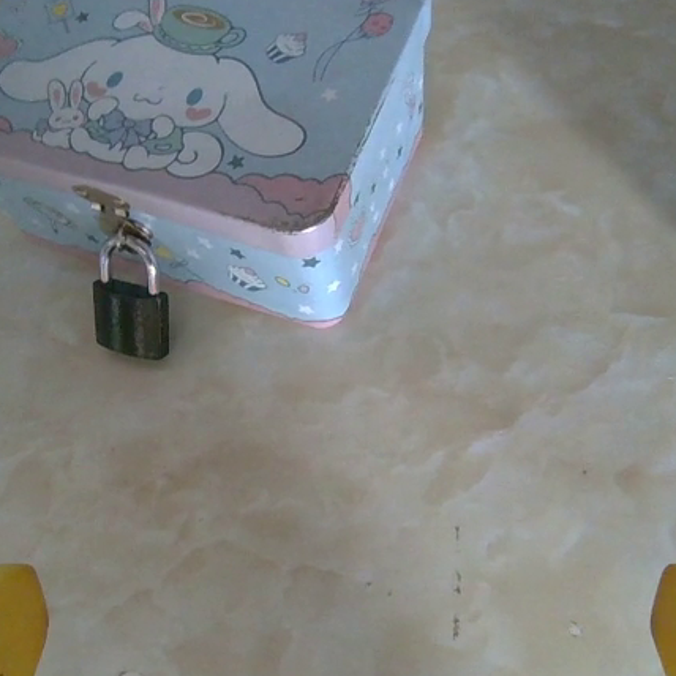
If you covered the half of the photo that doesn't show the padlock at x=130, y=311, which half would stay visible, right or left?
Left.
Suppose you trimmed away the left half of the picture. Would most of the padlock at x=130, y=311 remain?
No.
